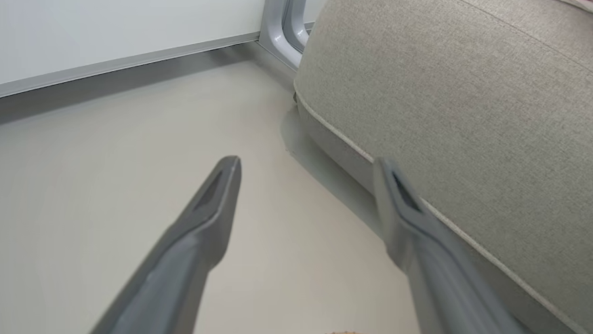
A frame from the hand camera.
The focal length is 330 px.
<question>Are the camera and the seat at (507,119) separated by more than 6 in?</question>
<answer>yes</answer>
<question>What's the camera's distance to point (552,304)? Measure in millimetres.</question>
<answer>357</answer>
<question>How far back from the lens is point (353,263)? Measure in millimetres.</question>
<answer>467</answer>
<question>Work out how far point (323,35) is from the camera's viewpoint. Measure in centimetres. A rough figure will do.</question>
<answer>43</answer>
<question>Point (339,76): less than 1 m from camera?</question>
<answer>yes</answer>
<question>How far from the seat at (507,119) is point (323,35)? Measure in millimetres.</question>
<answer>240</answer>
